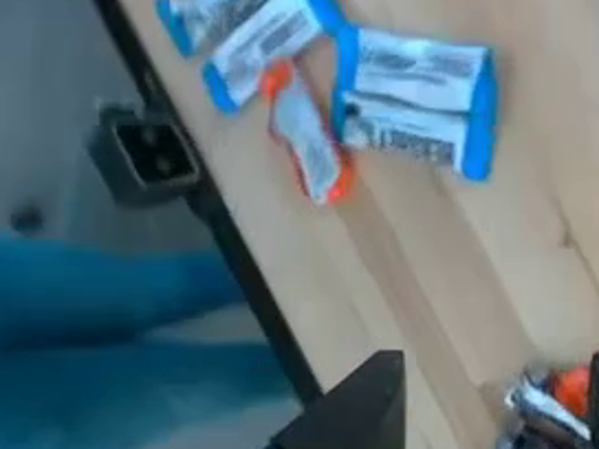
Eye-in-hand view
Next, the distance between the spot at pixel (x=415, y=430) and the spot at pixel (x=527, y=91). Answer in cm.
~20.1 cm

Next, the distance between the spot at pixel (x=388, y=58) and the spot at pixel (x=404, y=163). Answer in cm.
~5.6 cm

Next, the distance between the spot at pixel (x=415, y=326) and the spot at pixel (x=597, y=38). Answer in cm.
~17.8 cm

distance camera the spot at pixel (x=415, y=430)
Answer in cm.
~40.5 cm

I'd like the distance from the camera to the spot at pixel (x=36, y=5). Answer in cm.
~184.6 cm

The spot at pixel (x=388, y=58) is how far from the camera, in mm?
~356 mm

